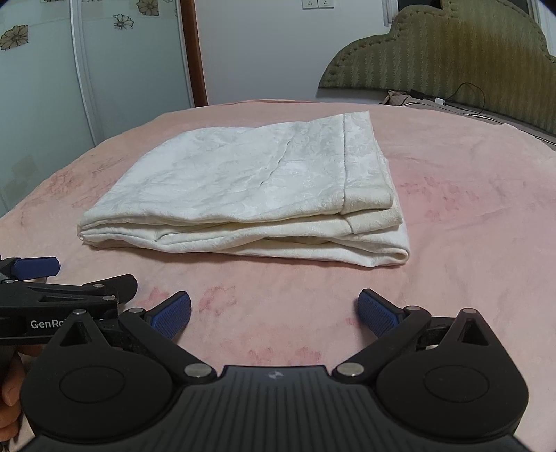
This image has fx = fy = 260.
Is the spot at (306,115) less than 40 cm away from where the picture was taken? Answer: no
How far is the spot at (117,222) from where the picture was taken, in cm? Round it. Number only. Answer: 17
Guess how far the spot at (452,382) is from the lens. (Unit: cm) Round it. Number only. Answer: 4
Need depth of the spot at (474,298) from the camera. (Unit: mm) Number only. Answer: 126
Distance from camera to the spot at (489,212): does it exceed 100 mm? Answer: yes
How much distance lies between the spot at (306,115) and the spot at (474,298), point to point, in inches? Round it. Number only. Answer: 19
